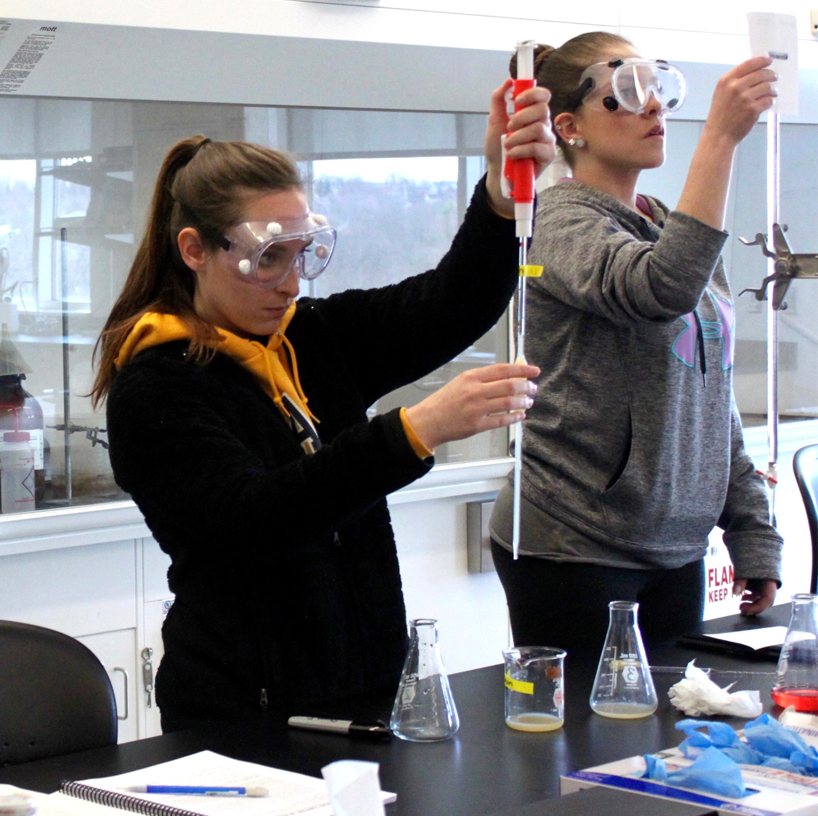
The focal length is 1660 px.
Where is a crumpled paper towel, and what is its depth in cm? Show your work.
Position in the image: (711, 697)
Edges: (671, 687), (763, 709)
Size in pixels = sqrt((763 - 671)^2 + (709 - 687)^2) = 95 px
Physical size ≈ 10.8 cm
Depth = focal length * physical size / size in pixels = 1660 * 10.8 / 95 = 188.7 cm
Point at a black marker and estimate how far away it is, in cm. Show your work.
Position in the image: (340, 727)
Edges: (287, 721), (391, 732)
Size in pixels = sqrt((391 - 287)^2 + (732 - 721)^2) = 105 px
Physical size ≈ 11.6 cm
Depth = focal length * physical size / size in pixels = 1660 * 11.6 / 105 = 183.4 cm
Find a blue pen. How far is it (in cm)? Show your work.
Position in the image: (197, 790)
Edges: (124, 788), (266, 791)
Size in pixels = sqrt((266 - 124)^2 + (791 - 788)^2) = 142 px
Physical size ≈ 14.3 cm
Depth = focal length * physical size / size in pixels = 1660 * 14.3 / 142 = 167.2 cm
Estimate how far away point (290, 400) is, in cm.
213.6
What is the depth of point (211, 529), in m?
1.91
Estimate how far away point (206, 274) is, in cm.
213.1
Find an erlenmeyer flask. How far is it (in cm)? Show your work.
Position in the image: (424, 690)
Edges: (424, 618), (424, 741)
Size in pixels = 741 - 618 = 123 px
Physical size ≈ 13.6 cm
Depth = focal length * physical size / size in pixels = 1660 * 13.6 / 123 = 183.5 cm
